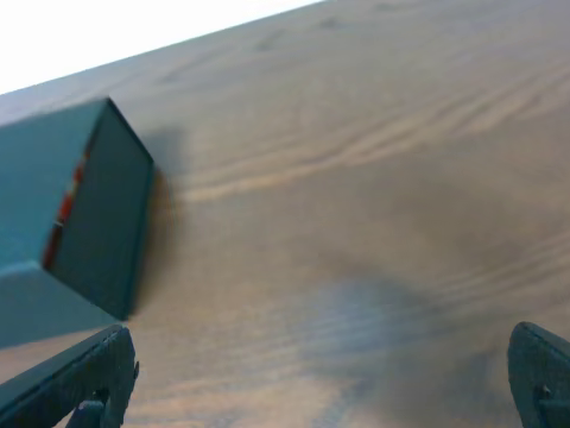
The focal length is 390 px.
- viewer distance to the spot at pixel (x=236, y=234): 322 mm
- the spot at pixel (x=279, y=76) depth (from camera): 457 mm
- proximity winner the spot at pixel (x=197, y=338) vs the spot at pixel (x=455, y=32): The spot at pixel (x=197, y=338)
